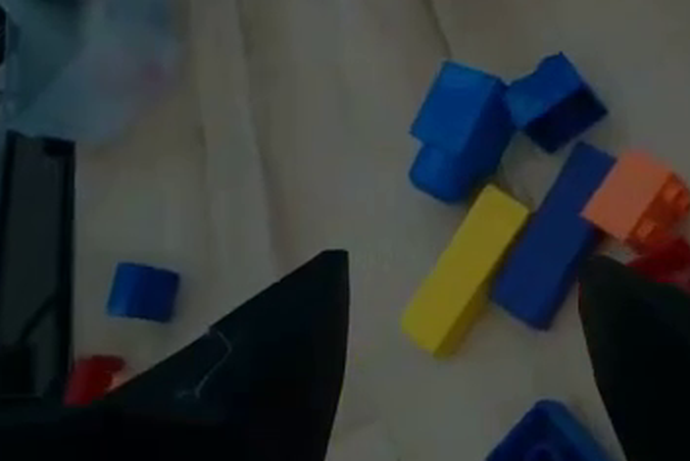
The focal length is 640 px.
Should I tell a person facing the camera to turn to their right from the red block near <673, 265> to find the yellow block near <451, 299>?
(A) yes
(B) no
A
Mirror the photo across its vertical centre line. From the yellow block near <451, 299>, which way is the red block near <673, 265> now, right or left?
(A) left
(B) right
A
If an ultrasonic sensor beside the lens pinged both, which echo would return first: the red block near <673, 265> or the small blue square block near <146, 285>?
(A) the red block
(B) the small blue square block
A
